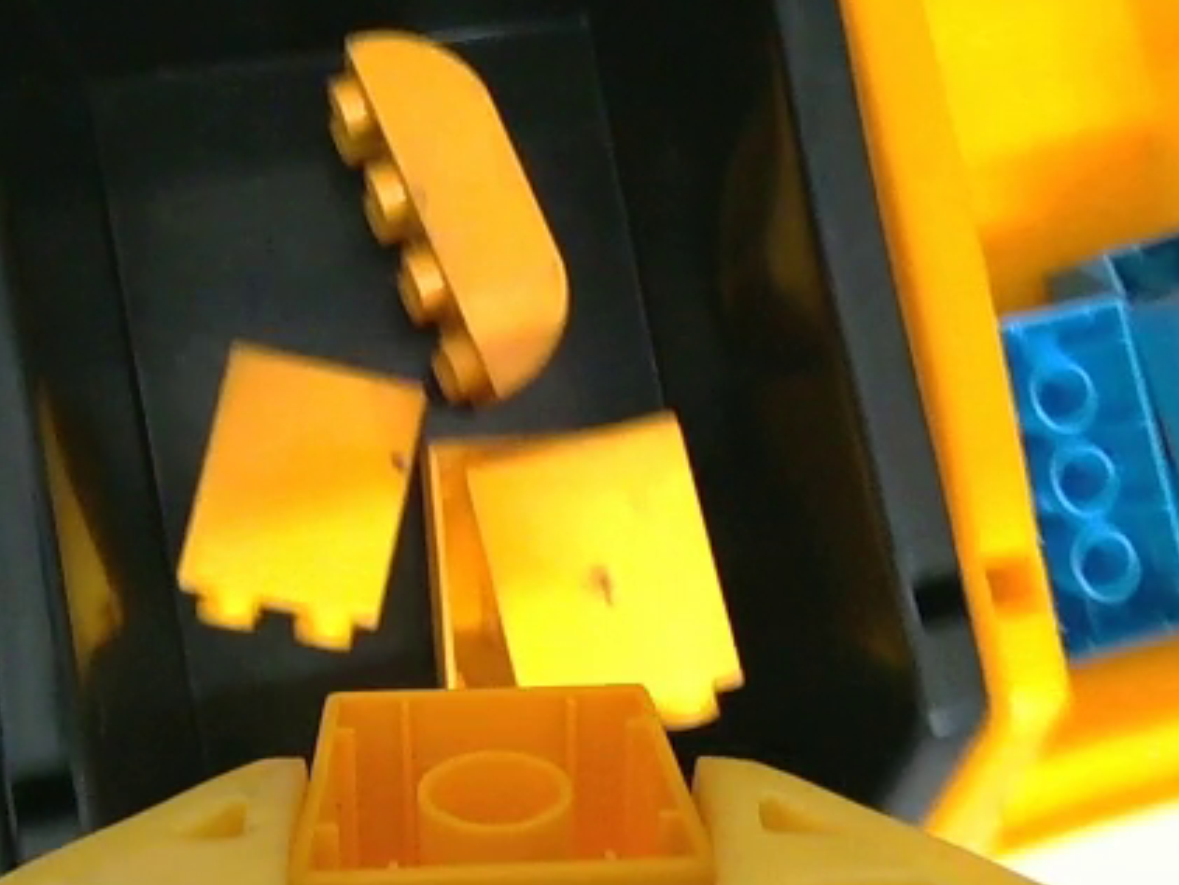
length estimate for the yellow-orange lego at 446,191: 6.3 centimeters.
